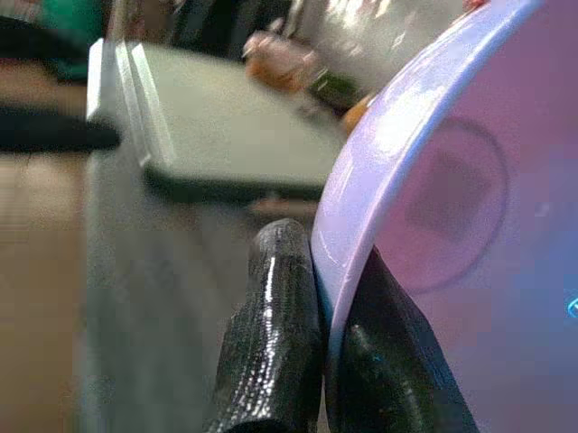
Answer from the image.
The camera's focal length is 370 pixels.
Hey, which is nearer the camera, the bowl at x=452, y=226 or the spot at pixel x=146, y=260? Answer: bowl at x=452, y=226
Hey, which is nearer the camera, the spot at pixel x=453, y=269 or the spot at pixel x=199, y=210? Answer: spot at pixel x=453, y=269
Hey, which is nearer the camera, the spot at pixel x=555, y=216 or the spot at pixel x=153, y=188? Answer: spot at pixel x=555, y=216
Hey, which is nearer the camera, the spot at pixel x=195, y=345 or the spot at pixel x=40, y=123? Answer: spot at pixel x=40, y=123
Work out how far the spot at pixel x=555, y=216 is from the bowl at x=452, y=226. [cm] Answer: 4.2
